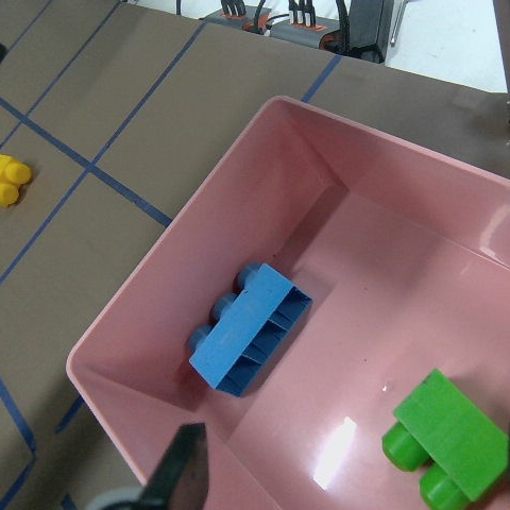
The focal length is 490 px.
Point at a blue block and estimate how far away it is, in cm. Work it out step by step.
Location: (256, 319)
Opposite edges: (205, 380), (283, 277)
Apparent size = √((283 − 205)² + (380 − 277)²) = 129 px
Physical size ≈ 9.4 cm
Distance = focal length × physical size / apparent size = 490 × 9.4 / 129 = 35.7 cm
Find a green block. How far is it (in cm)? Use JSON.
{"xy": [440, 425], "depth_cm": 27.9}
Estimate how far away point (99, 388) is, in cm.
33.4
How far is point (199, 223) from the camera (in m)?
0.360
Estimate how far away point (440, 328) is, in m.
0.339
